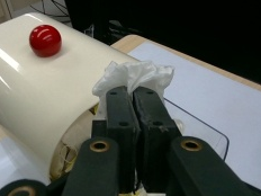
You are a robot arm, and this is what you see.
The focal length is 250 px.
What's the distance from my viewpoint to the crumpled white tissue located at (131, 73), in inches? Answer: Approx. 5.0 inches
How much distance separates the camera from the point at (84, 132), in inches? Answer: Approx. 8.7 inches
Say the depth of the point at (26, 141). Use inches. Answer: Approx. 6.6 inches
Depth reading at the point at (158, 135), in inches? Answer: Approx. 3.1 inches
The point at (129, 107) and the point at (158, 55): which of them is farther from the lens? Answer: The point at (158, 55)
